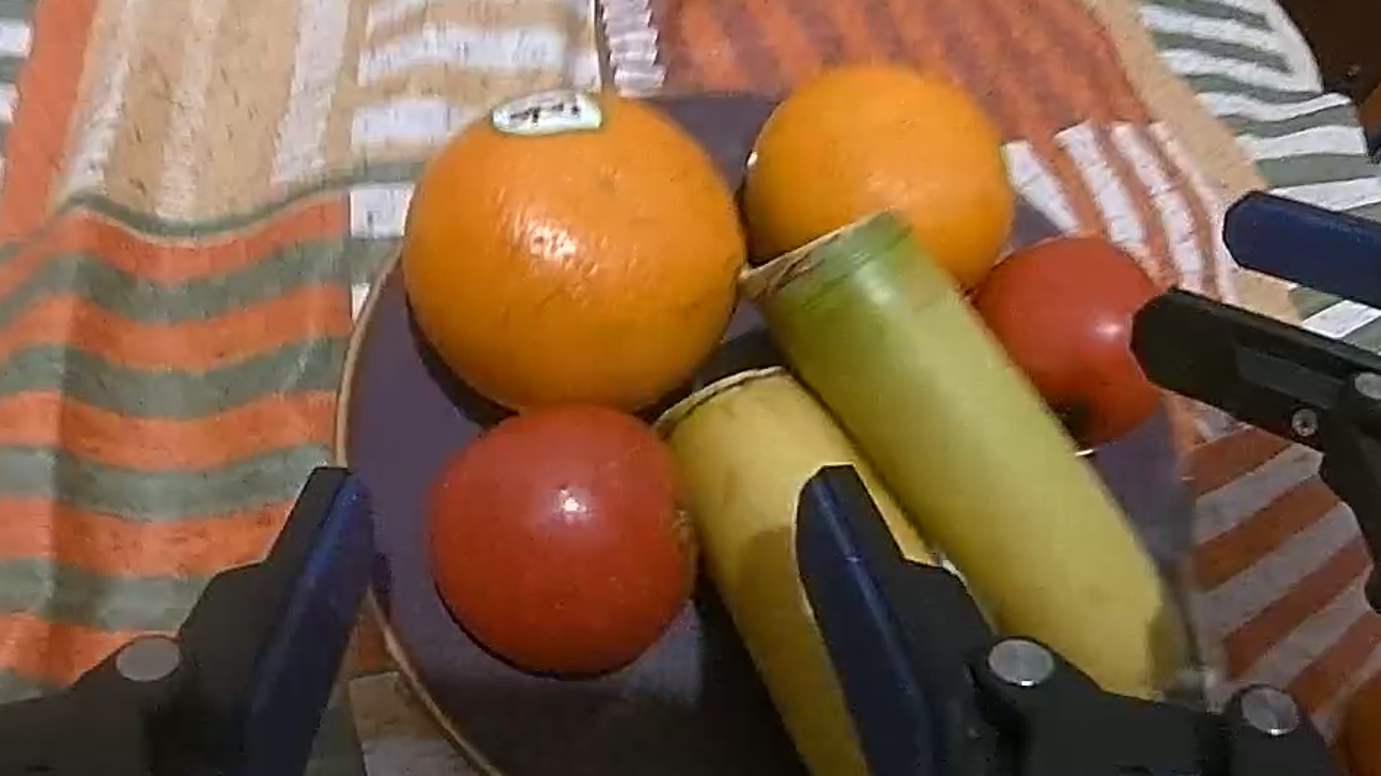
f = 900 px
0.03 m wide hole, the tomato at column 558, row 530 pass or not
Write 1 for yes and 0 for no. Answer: 0
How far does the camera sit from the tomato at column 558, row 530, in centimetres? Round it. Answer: 13 cm
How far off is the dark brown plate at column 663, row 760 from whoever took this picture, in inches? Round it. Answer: 5 in
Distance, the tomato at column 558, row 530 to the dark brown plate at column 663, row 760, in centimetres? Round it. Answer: 5 cm
